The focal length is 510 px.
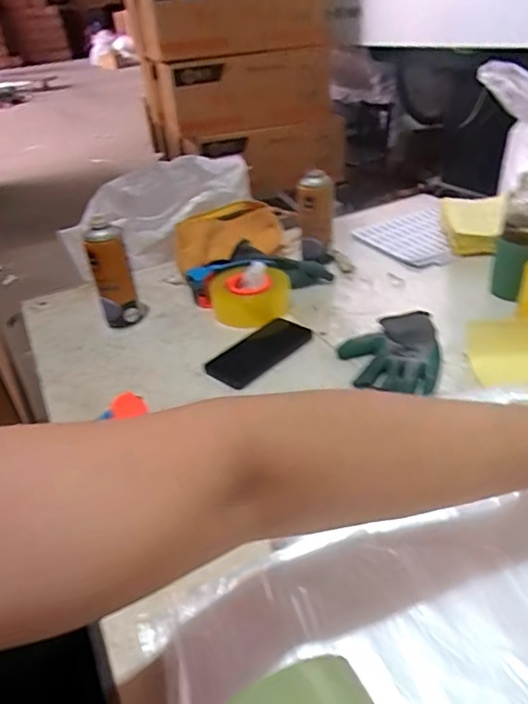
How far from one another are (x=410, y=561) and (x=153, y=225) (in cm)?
85.3

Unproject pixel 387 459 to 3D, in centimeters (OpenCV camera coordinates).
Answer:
(6.7, 5.9, 28.1)

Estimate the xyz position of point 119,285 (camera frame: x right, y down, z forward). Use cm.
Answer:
(-23.2, -10.7, 82.9)

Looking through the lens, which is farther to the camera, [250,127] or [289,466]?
[250,127]

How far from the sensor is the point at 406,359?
693mm

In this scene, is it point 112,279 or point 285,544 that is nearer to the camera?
point 285,544

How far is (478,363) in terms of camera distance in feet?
2.340

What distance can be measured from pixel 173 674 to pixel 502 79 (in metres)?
2.223

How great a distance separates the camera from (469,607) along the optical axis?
38.4 cm

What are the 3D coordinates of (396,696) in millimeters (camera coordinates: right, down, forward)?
(88, 230, 344)

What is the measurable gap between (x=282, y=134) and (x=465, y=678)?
97.49 inches

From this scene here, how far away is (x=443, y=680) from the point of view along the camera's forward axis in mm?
346

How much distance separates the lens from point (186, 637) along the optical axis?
1.307 ft

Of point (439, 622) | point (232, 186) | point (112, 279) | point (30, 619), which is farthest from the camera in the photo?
point (232, 186)

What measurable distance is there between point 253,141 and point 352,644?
7.998 ft

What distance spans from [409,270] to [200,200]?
1.550 feet

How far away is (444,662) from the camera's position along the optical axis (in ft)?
1.167

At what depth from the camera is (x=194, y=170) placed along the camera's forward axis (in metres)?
1.274

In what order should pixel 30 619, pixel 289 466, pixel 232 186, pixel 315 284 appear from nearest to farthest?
pixel 30 619, pixel 289 466, pixel 315 284, pixel 232 186

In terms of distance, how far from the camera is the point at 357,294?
91.4cm

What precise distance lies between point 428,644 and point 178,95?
243.7 centimetres

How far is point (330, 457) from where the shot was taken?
0.269 metres

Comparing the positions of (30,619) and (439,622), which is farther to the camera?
(439,622)
